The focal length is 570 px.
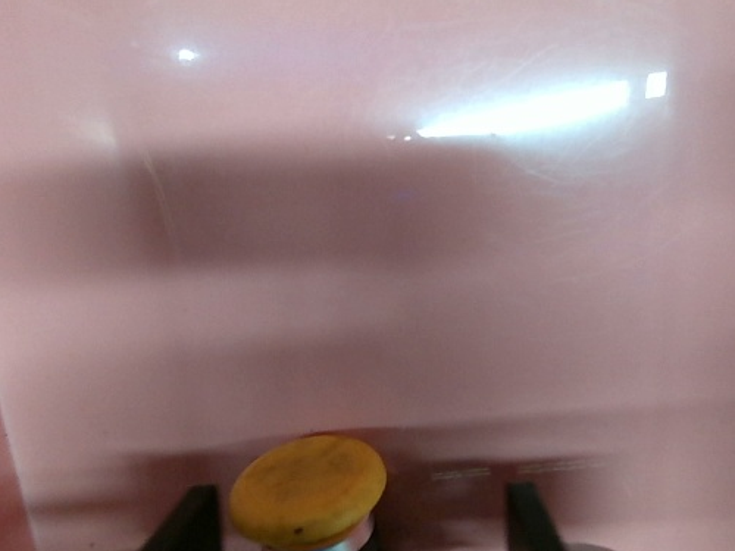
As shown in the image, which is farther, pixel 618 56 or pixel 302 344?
pixel 302 344

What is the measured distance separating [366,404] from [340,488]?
26mm

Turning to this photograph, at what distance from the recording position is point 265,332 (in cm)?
15.7

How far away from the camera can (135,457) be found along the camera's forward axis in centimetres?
16.9

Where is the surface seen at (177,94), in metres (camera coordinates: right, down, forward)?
(-0.047, -0.045, 0.148)

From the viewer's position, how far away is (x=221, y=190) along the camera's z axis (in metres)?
0.151

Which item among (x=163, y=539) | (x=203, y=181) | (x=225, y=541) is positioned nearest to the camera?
(x=163, y=539)

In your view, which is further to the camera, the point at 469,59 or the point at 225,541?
the point at 225,541

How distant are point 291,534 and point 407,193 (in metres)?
0.088

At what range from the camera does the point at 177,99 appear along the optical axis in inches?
5.82

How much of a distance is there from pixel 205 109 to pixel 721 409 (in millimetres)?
157

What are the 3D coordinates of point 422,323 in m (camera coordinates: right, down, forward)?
(0.015, 0.013, 0.152)

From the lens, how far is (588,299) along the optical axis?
146 mm

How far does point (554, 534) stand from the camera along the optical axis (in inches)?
4.88

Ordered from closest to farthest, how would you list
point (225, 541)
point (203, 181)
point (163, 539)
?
point (163, 539), point (203, 181), point (225, 541)

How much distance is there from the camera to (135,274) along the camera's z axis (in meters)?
0.158

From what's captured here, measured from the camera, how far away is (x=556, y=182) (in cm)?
14.1

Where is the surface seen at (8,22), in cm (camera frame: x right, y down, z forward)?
(-8.9, -6.2, 14.9)

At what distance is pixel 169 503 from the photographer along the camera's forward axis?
172mm

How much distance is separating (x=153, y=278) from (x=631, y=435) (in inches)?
5.44

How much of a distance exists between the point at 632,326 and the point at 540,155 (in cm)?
5.2

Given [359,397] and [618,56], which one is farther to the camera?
[359,397]

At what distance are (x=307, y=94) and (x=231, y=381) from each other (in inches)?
3.15
